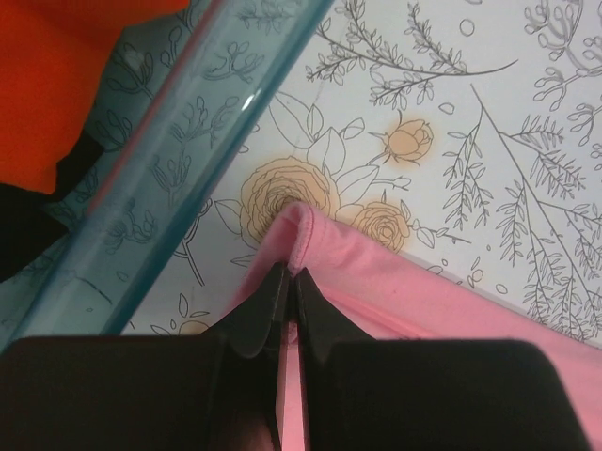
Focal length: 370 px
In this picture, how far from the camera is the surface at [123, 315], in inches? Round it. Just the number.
6
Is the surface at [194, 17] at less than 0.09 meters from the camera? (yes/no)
no
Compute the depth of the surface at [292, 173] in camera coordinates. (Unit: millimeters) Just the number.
144
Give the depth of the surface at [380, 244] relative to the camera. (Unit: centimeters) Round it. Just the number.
16
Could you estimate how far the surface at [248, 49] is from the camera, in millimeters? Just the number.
129
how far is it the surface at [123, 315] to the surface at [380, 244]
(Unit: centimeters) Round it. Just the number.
11
